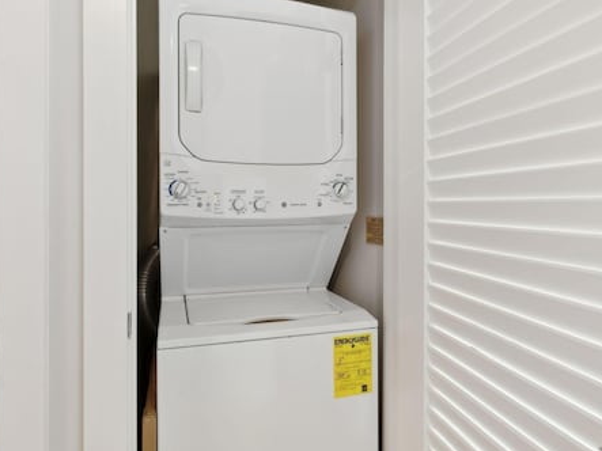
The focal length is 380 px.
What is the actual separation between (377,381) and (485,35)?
100 cm

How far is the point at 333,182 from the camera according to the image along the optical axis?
4.36 feet

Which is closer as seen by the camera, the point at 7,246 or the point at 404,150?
the point at 7,246

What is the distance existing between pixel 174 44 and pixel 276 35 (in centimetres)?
33

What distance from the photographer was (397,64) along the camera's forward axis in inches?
45.9

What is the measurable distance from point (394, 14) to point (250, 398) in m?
1.23

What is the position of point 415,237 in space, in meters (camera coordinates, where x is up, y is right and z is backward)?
(-0.03, 0.31, -1.10)

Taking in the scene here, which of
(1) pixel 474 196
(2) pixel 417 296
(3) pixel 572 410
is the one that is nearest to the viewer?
(3) pixel 572 410

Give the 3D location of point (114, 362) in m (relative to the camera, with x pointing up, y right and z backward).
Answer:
(-0.31, -0.43, -0.83)

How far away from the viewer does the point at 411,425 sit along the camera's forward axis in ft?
3.73

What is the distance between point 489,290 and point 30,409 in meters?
1.02

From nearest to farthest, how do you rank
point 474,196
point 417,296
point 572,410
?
point 572,410
point 474,196
point 417,296

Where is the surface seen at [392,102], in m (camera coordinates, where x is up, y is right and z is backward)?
(0.39, 0.28, -1.20)

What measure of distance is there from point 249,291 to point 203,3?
3.30 feet

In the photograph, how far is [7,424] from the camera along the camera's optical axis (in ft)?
2.51

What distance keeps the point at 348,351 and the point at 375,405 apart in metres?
0.21

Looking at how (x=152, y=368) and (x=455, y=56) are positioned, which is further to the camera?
(x=152, y=368)

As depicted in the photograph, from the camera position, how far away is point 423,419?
42.6 inches

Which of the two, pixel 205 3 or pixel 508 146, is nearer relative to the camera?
pixel 508 146

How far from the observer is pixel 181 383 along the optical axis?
103cm

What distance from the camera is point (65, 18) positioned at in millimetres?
784

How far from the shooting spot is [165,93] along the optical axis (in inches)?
43.7

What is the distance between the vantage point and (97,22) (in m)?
0.79
